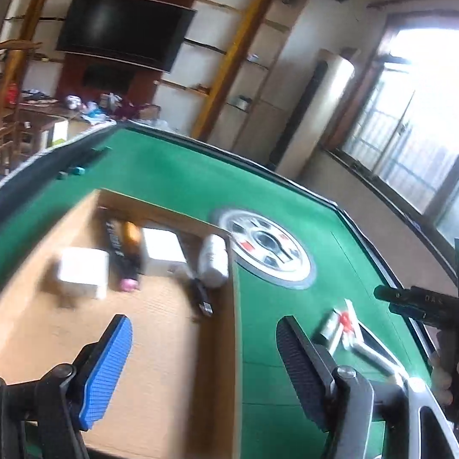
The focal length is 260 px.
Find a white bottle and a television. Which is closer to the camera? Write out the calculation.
White bottle: pixel (213, 260), depth ~ 28.5 cm
Television: pixel (128, 34), depth ~ 166.3 cm
Comparison: 28.5 < 166.3
Closer: white bottle
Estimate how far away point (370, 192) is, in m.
1.514
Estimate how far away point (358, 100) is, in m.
1.807
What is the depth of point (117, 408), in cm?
15.1
